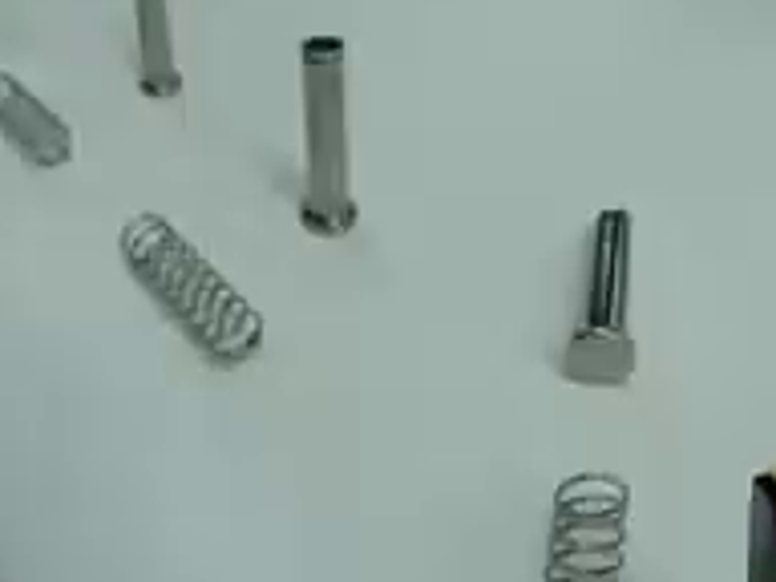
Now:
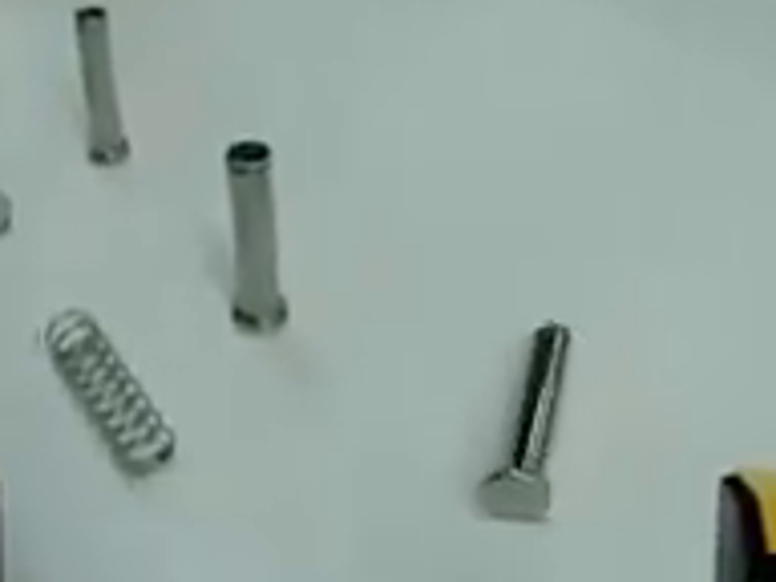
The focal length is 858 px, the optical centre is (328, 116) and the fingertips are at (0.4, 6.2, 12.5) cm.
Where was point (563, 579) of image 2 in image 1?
[653, 433]
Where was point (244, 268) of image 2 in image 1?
[315, 166]
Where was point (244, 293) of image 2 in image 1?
[314, 192]
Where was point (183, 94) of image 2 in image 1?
[224, 37]
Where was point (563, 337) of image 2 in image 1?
[623, 218]
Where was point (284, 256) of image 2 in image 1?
[353, 154]
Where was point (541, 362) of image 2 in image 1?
[608, 240]
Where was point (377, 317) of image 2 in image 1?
[442, 213]
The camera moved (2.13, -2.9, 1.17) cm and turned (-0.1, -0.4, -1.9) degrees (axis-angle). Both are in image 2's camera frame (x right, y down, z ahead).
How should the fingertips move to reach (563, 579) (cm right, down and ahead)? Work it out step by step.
In image 1: (653, 433)
Lens distortion: too large to triangulate
Depth ≈ 17.1 cm
Right of the camera ≈ 5.4 cm
Down from the camera ≈ 10.7 cm
Offset = (right, down, depth) - fingertips = (5.4, 10.7, 17.1) - (0.4, 6.2, 12.5) = (5.0, 4.5, 4.6) cm
Between the fingers? no
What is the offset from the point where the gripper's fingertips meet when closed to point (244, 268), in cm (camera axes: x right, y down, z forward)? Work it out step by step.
In image 1: (315, 166)
Lens distortion: small
Corrected for the turn = (315, 166) rotated by (0.1, 0.4, 1.9) degrees = (319, 164)
Shift in y = 164 - 268 = -104 px
Pixels from centre = 164 - 116 = 48 px
Depth = (focal length × move down - pixels from centre × move ahead) / shift = (858 × (-2.9) - 48 × 1.17) / (-104) = (-2488.2 - 56.16) / (-104) = -2544.36 / (-104) = 24.5 cm
Right of the camera = (x - centre x) × depth / focal length = (244 - 328) × 24.5 / 858 = -2.4 cm
Down from the camera = (y - centre y) × depth / focal length = (268 - 116) × 24.5 / 858 = 4.3 cm
Offset = (right, down, depth) - fingertips = (-2.4, 4.3, 24.5) - (0.4, 6.2, 12.5) = (-2.8, -1.9, 12.0) cm
Between the fingers? no
